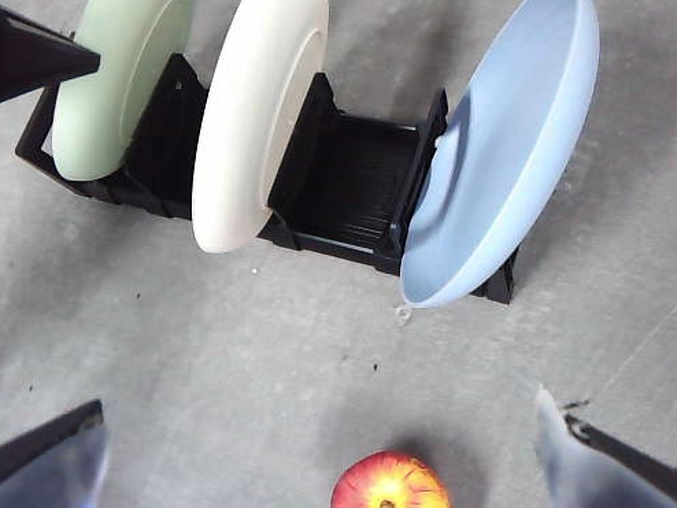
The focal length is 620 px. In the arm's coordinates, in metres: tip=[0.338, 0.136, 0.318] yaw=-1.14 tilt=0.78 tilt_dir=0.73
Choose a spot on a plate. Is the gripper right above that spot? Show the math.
Plate: pixel (272, 55)
Going straight down, the gripper lands at: (445, 494)
Error right in the picture ≈ -0.064 m
Error up in the picture ≈ 0.214 m
Picture right, in the arm's axes = (cos(yaw), sin(yaw)) = (cos(-1.14), sin(-1.14)) = (0.418, -0.909)
Picture up, in the arm's axes = (-sin(yaw), cos(yaw)) = (0.909, 0.418)
Move = error right × picture right + error up × picture up = -0.064 × (0.418, -0.909) + 0.214 × (0.909, 0.418) = (0.168, 0.148) m
New position = tip + move = (0.338, 0.136) + (0.168, 0.148) = (0.506, 0.284) m
Length of the move = √(0.168² + 0.148²) = 0.224 m
Lined up (within 0.02 m)? 0.224 ≥ 0.02, so no
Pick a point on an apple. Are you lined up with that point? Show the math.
Apple: pixel (391, 503)
Going straight down, the gripper lands at: (445, 494)
Error right in the picture ≈ -0.030 m
Error up in the picture ≈ -0.006 m
Picture right, in the arm's axes = (cos(yaw), sin(yaw)) = (cos(-1.14), sin(-1.14)) = (0.418, -0.909)
Picture up, in the arm's axes = (-sin(yaw), cos(yaw)) = (0.909, 0.418)
Move = error right × picture right + error up × picture up = -0.030 × (0.418, -0.909) + (-0.006) × (0.909, 0.418) = (-0.018, 0.025) m
New position = tip + move = (0.338, 0.136) + (-0.018, 0.025) = (0.320, 0.161) m
Length of the move = √((-0.018)² + 0.025²) = 0.031 m
Lined up (within 0.02 m)? 0.031 ≥ 0.02, so no
